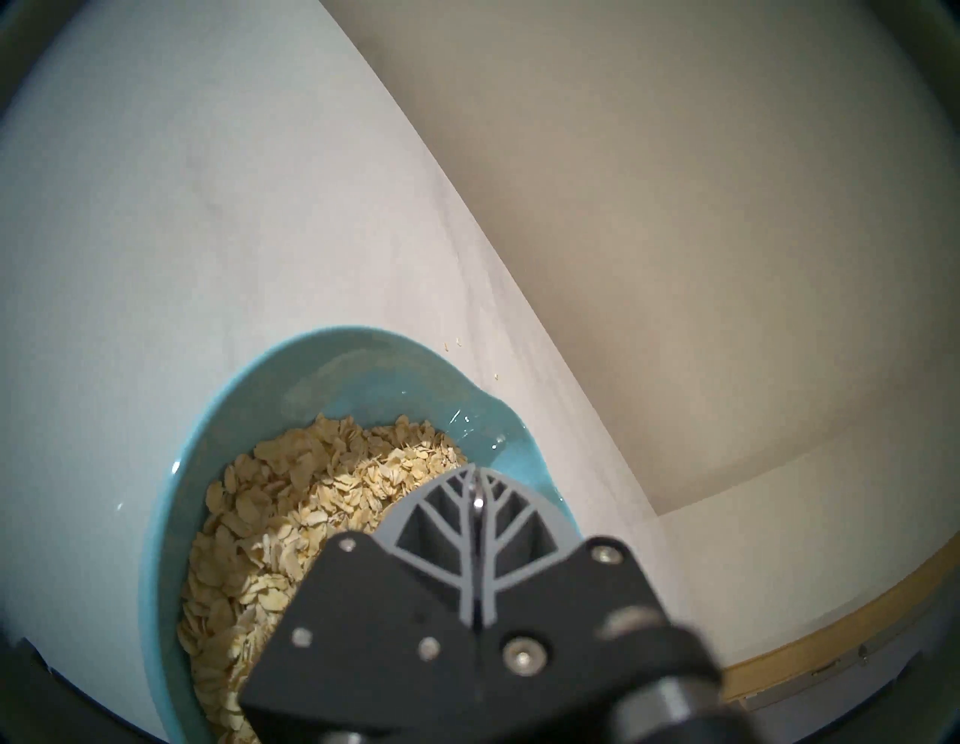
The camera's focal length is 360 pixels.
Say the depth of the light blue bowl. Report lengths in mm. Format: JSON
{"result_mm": 157}
